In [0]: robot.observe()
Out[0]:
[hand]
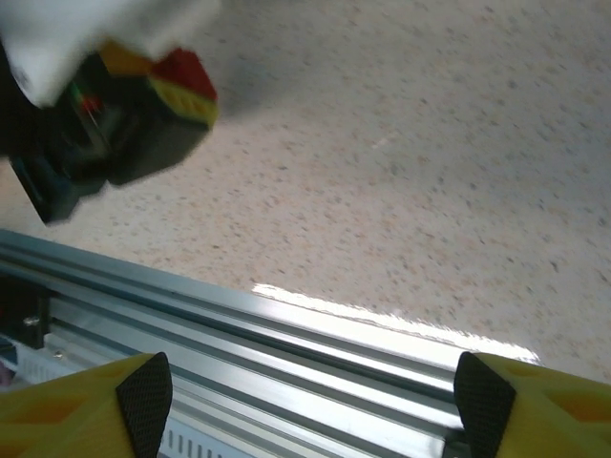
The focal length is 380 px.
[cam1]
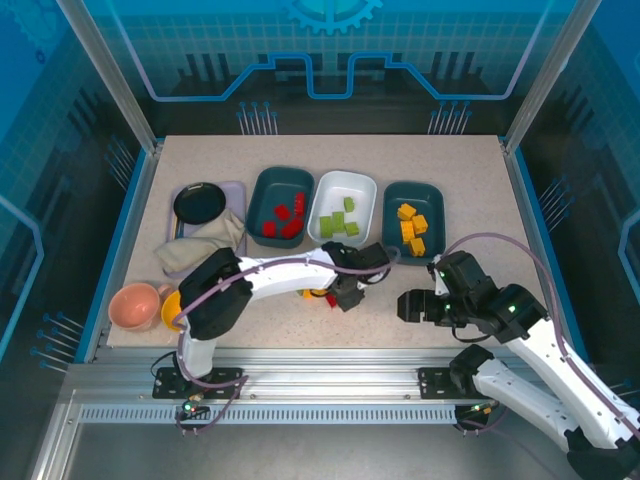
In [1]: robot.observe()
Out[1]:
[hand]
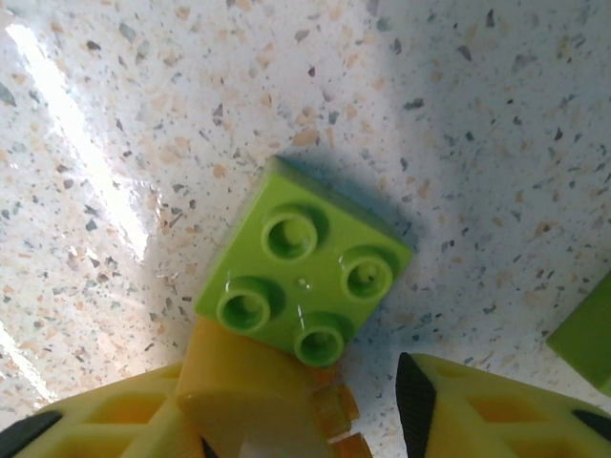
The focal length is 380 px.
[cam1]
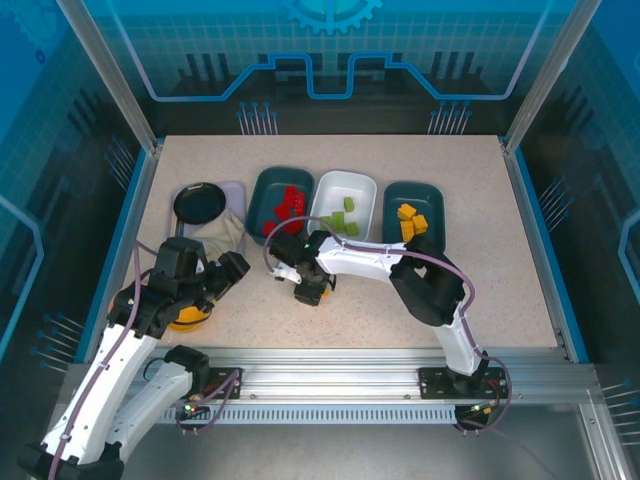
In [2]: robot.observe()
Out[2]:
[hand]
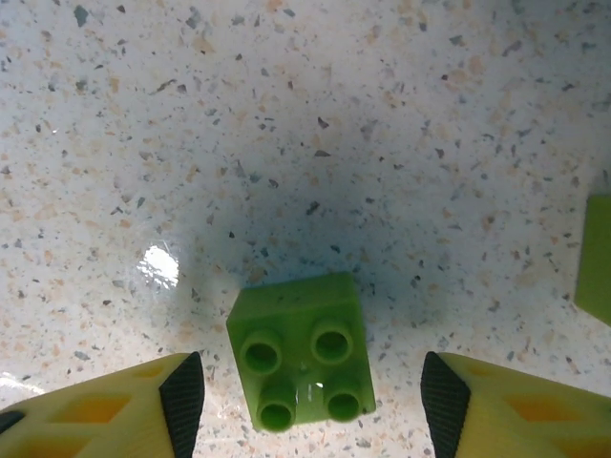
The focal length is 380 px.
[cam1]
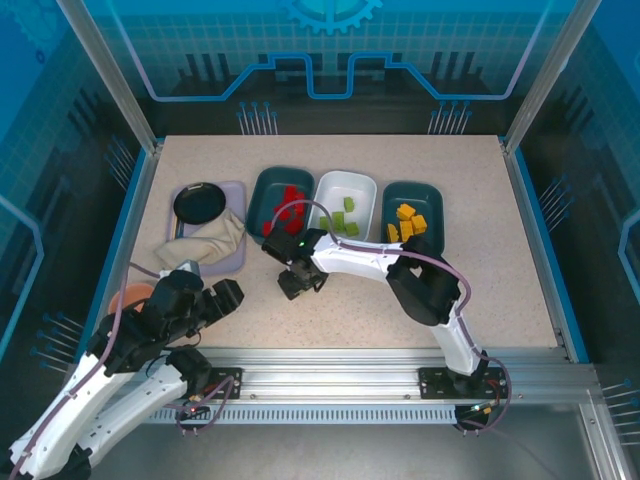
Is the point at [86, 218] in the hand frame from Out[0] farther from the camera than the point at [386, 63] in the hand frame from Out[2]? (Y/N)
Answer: Y
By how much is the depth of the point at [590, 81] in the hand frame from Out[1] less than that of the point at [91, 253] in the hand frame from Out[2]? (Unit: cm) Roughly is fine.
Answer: 2
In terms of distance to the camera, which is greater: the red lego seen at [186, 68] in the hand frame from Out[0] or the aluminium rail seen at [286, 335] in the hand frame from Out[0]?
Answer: aluminium rail
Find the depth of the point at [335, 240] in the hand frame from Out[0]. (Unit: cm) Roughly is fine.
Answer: 25
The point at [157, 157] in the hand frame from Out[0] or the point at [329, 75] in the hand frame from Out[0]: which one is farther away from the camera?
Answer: point at [329, 75] in the hand frame from Out[0]
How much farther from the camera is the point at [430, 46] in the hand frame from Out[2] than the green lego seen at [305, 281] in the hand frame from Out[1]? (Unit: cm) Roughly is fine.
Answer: 2
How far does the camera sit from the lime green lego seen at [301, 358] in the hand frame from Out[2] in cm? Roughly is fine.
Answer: 9
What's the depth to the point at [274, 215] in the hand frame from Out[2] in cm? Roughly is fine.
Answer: 10
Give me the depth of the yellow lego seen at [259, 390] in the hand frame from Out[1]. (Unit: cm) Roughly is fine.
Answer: 6
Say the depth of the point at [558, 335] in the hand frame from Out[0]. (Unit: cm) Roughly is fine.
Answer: 20
